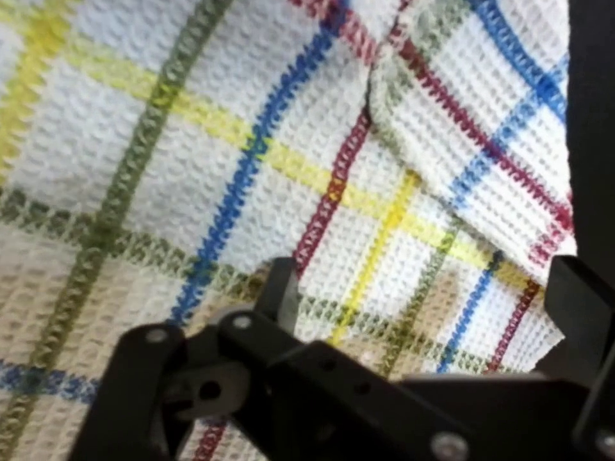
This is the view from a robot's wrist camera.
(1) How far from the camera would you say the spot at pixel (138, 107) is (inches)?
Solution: 5.2in
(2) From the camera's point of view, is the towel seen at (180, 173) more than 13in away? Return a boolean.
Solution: False
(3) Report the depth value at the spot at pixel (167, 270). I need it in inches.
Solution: 5.7in
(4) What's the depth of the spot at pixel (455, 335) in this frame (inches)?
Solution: 7.8in
